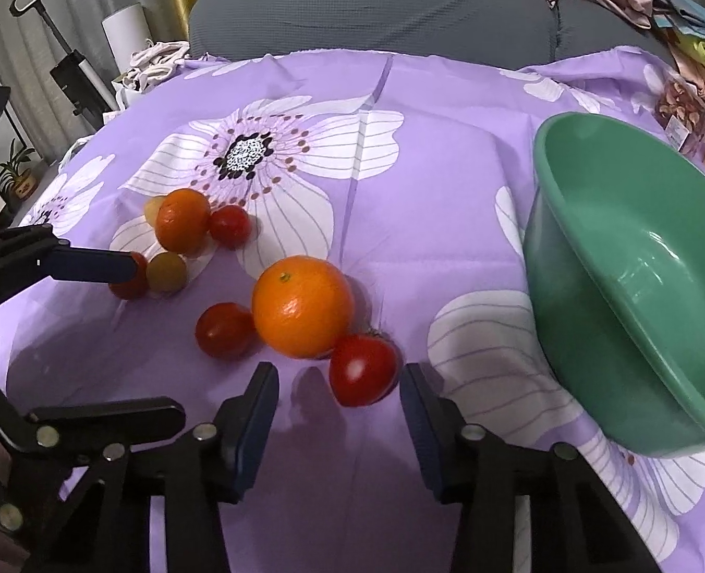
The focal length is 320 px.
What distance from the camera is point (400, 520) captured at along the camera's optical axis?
0.09 m

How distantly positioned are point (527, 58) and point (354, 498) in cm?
64.1

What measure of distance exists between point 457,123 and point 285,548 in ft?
0.90

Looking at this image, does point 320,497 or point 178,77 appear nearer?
point 320,497

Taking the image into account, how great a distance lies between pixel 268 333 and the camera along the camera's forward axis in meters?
0.13

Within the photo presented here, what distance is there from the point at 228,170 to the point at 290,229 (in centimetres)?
8.9

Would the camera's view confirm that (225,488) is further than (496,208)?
No

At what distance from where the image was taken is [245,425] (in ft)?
0.26

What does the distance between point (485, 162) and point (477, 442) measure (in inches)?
6.69

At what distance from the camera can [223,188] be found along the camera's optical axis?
8.78 inches

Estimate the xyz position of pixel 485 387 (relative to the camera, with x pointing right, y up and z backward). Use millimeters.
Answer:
(50, -37, -108)

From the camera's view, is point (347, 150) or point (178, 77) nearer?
point (347, 150)

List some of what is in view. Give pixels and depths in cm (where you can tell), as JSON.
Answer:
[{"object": "grey sofa", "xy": [368, 7]}, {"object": "large orange", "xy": [303, 307], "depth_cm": 12.2}, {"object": "purple flowered cloth", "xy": [436, 210], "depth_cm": 16.8}, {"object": "red tomato", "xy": [361, 370], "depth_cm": 12.0}, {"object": "green bowl", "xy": [655, 283]}]

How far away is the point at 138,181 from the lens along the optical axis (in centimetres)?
21.3

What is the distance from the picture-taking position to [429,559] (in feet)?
0.27

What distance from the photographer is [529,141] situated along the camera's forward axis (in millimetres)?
235

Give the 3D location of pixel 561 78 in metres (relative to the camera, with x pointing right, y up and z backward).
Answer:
(0.355, 0.351, -0.367)

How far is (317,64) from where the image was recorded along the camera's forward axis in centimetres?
39.3
